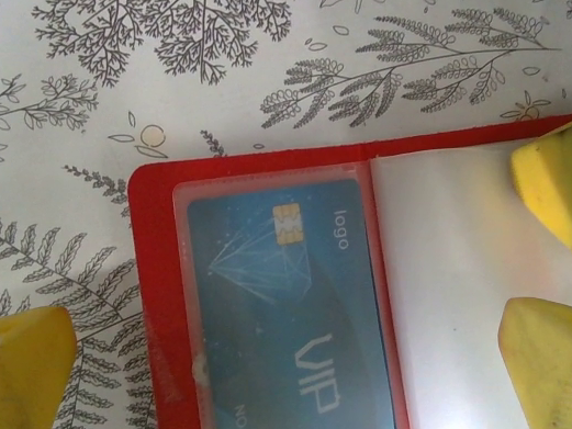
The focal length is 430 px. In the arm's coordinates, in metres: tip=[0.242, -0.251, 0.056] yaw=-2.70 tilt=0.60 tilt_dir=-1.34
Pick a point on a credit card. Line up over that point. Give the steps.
Credit card: pixel (294, 345)
Where the gripper would land: (272, 303)
Error right in the picture ≈ 0.006 m
Error up in the picture ≈ -0.013 m
Picture right, in the arm's axes = (cos(yaw), sin(yaw)) = (cos(-2.70), sin(-2.70)) = (-0.904, -0.427)
Picture up, in the arm's axes = (-sin(yaw), cos(yaw)) = (0.427, -0.904)
Move = error right × picture right + error up × picture up = 0.006 × (-0.904, -0.427) + (-0.013) × (0.427, -0.904) = (-0.011, 0.009) m
Target = tip + move = (0.242, -0.251) + (-0.011, 0.009) = (0.231, -0.242) m
Length of the move = √((-0.011)² + 0.009²) = 0.014 m
Lined up already (within 0.02 m)? 0.014 < 0.02, so yes
